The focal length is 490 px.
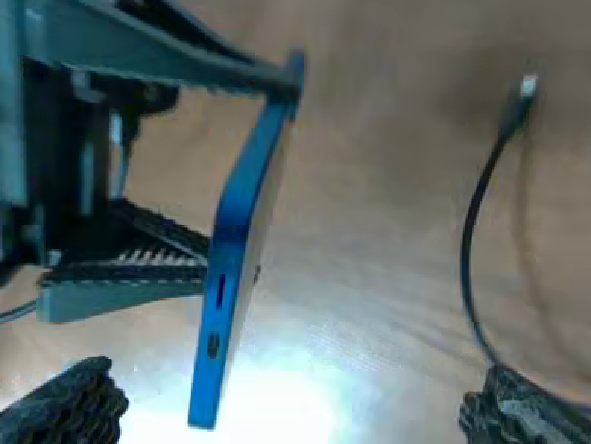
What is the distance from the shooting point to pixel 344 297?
31.2 centimetres

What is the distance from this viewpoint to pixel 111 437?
96 millimetres

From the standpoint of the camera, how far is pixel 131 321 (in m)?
0.50

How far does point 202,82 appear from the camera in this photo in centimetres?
14.8

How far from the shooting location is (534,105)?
9.42 inches

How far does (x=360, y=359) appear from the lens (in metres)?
0.30

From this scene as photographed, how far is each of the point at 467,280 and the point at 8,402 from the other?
0.75 metres

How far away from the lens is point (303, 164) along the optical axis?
0.35 m

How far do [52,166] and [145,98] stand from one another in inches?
3.32

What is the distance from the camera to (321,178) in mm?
336

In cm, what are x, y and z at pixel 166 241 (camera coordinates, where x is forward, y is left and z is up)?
(21.7, 5.7, -0.8)

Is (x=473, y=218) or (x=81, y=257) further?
(x=473, y=218)

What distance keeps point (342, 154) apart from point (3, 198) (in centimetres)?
21.0

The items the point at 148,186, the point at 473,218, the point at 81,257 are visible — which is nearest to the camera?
the point at 81,257

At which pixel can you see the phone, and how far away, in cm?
(245,259), 11.5 cm

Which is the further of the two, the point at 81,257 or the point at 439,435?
the point at 439,435

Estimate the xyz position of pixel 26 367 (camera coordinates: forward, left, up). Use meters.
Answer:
(0.703, 0.380, -0.205)

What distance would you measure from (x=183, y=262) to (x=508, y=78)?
0.610ft
